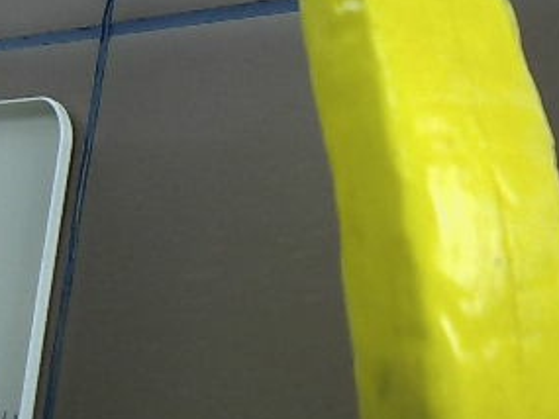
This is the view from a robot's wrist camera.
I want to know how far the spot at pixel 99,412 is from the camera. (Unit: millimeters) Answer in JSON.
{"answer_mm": 600}
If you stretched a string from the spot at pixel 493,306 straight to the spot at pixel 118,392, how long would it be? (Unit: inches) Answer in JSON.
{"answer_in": 19.5}
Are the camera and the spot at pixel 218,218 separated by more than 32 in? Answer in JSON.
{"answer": false}
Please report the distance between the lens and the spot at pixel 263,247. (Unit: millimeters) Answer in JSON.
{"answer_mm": 521}
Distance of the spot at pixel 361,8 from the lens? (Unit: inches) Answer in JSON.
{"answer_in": 5.1}
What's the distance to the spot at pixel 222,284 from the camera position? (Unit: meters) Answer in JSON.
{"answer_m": 0.540}
